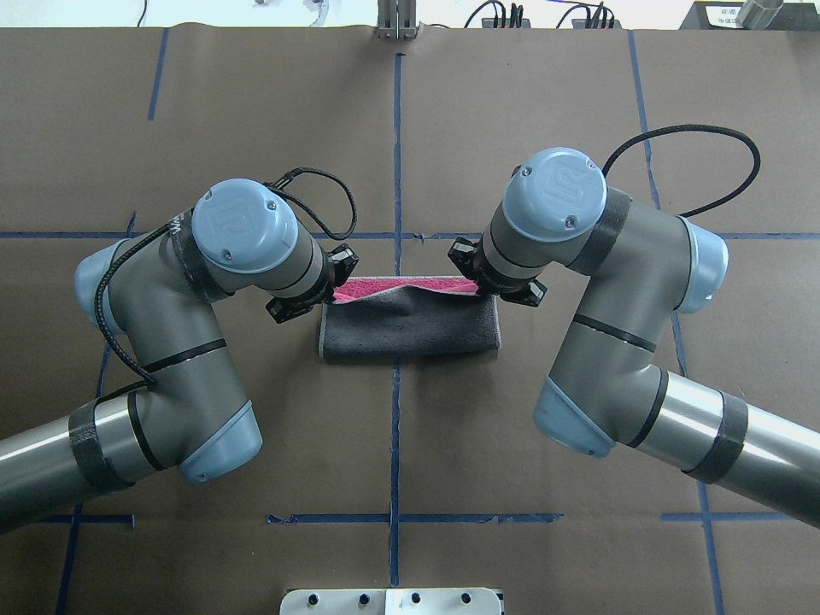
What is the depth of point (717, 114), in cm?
98.0
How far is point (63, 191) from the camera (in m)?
0.920
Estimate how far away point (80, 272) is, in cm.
50.7
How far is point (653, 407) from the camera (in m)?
0.496
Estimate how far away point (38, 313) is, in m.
0.852
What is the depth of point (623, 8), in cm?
120.0
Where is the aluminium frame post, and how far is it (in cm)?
(396, 19), 99.2 cm
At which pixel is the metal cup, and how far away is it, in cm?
(754, 14), 107.8 cm
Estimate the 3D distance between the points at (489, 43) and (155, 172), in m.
0.593
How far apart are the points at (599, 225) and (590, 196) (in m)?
0.029
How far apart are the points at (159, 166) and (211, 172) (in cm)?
8.3
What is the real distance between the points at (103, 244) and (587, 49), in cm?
84.7
